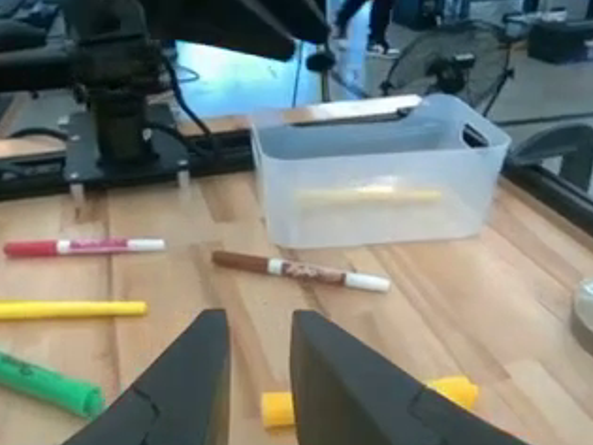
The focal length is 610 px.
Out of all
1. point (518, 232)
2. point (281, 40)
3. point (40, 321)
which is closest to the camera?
point (281, 40)

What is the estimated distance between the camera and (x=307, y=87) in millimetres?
1278

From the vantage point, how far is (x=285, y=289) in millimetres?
456

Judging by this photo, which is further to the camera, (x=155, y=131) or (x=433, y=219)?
(x=155, y=131)

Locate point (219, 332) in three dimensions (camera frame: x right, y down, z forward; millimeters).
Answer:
(-12, 17, 93)

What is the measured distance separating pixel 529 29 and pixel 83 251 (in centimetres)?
413.9

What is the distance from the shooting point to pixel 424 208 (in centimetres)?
50.8

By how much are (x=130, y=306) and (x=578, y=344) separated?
0.295 meters

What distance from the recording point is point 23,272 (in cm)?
46.3

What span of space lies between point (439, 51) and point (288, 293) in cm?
263.7

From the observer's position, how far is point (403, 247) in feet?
1.681

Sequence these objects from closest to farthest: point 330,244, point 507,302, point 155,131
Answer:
point 507,302 → point 330,244 → point 155,131

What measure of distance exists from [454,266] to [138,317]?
243mm

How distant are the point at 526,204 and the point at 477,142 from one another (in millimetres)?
85

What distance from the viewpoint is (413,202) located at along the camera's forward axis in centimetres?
50.1

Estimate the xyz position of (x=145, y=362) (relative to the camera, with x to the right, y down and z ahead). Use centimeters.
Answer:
(-9.7, 9.0, 38.0)

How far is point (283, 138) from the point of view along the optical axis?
561 mm

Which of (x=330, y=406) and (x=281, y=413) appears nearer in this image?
(x=330, y=406)

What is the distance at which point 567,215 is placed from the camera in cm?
55.7

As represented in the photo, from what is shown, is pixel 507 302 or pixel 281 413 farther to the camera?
pixel 507 302

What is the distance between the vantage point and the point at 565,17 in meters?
4.160

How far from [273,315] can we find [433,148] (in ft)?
0.838

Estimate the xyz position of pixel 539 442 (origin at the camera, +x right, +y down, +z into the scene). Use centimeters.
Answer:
(12.7, 11.7, 34.3)
